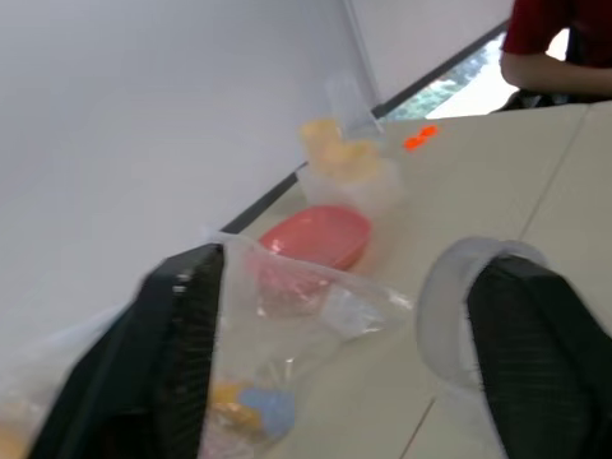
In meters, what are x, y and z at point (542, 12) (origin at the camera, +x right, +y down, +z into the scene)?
(0.471, -0.434, 0.996)

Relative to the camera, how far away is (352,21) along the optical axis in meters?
0.95

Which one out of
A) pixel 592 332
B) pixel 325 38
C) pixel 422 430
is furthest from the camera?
pixel 325 38

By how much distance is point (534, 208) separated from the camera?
52.1 cm

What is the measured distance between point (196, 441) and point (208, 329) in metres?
0.02

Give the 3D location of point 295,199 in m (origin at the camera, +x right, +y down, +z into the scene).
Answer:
(-0.017, -0.049, 0.821)

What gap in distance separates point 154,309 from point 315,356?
1.194 ft

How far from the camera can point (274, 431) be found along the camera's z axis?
15.01 inches

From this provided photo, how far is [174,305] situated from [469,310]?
6.1 cm

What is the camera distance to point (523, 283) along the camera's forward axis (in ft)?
0.27

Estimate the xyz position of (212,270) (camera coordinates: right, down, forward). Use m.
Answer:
(-0.017, 0.008, 0.092)

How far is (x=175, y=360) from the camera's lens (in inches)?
2.70

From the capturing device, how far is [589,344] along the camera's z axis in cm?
6.9

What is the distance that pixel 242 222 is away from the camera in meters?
0.82

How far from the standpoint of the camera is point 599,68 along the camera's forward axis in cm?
97.6

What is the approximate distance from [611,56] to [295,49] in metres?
0.61

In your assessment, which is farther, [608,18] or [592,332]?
[608,18]

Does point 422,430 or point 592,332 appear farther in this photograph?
point 422,430

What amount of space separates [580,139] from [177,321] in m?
0.65

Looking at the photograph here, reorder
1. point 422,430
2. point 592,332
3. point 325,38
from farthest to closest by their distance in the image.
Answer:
point 325,38 → point 422,430 → point 592,332

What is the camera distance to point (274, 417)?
38.3cm

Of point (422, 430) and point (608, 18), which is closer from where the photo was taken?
point (422, 430)

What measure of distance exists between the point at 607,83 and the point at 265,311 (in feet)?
2.75
